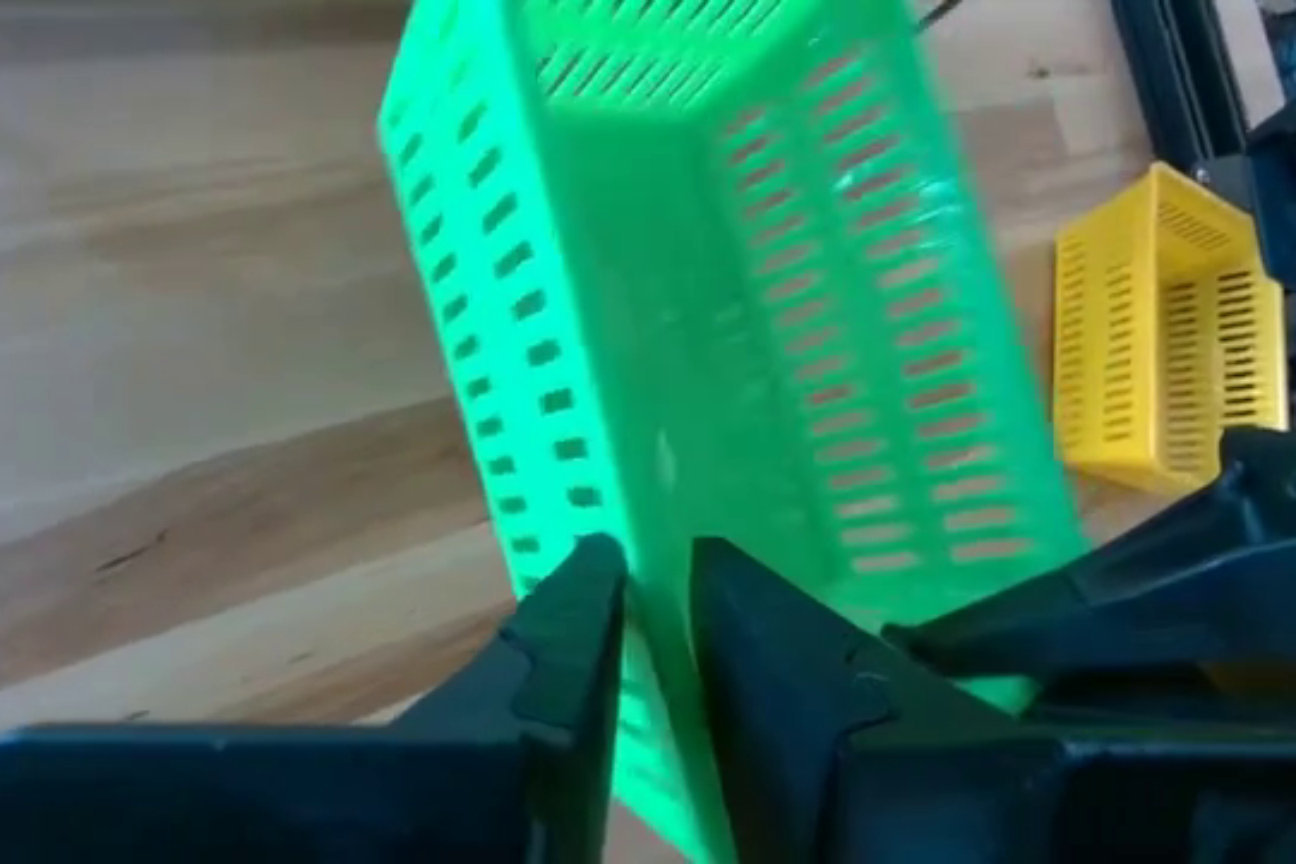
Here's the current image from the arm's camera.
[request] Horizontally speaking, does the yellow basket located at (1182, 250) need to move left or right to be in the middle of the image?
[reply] Left.
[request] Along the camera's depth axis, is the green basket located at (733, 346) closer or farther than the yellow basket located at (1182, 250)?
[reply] Closer.
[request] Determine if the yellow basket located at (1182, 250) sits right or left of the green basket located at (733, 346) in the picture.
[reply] Right.
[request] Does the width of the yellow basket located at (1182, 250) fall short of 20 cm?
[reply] Yes.
